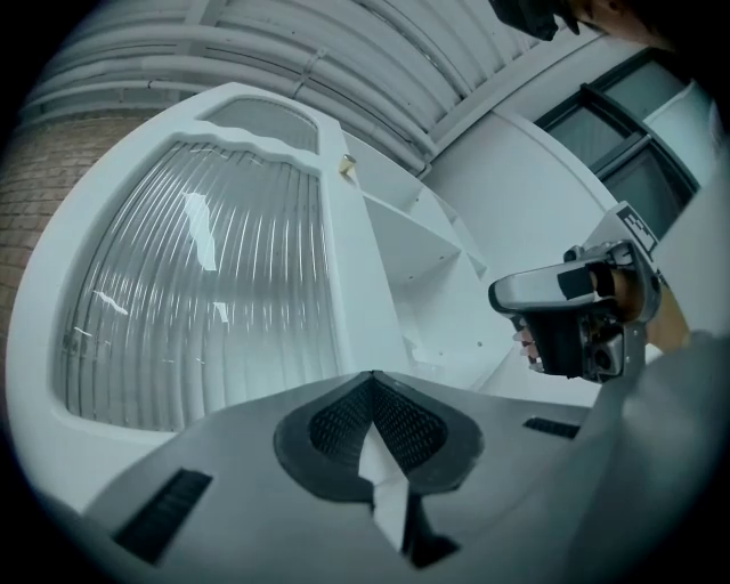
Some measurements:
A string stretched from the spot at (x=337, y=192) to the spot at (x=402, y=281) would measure 16.5 in.
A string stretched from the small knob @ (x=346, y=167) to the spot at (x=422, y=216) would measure 17.7 in.
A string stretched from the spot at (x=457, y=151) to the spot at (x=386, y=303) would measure 60.5 in.
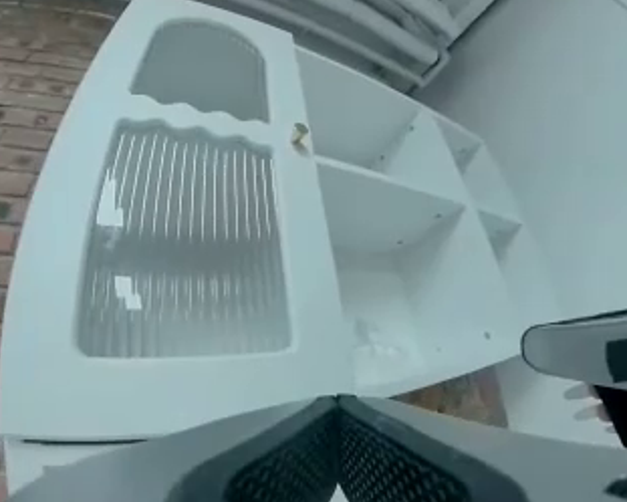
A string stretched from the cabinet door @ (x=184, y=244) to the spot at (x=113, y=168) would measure 4.0 in.
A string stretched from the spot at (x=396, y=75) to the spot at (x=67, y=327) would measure 60.5 in.
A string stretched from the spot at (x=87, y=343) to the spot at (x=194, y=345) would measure 3.2 in.
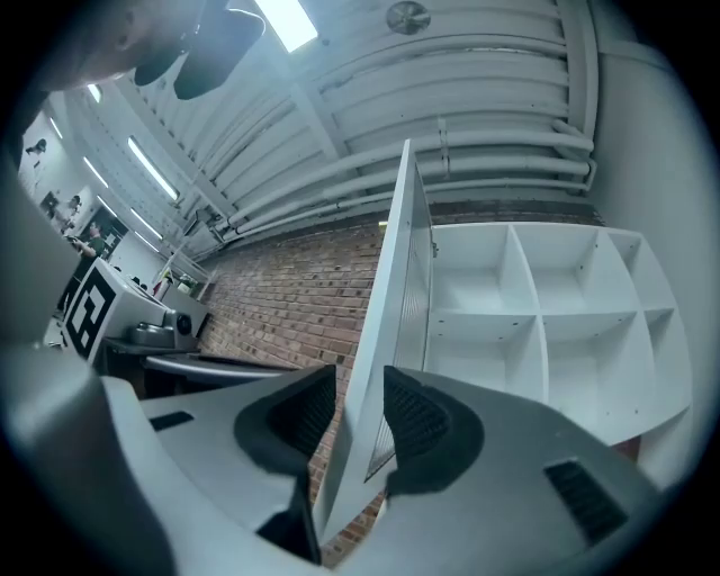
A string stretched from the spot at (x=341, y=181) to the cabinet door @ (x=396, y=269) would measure 56.0 in.
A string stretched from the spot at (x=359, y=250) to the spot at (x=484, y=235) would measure 28.2 in.
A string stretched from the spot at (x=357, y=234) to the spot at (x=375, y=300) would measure 43.0 in.
